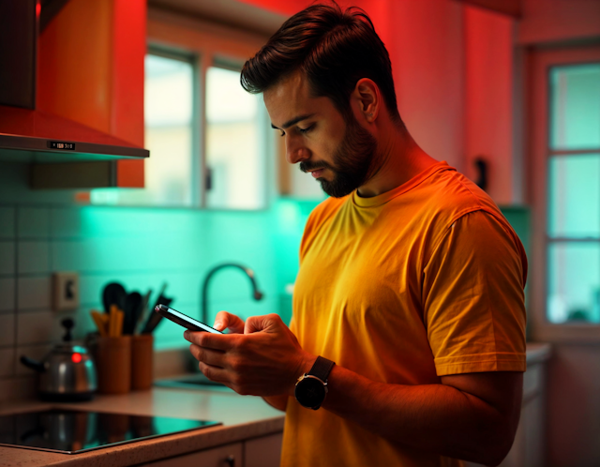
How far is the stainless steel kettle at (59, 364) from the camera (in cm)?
188.2
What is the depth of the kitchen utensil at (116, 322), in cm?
203.9
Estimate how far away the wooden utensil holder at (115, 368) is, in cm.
201.4
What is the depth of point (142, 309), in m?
2.084
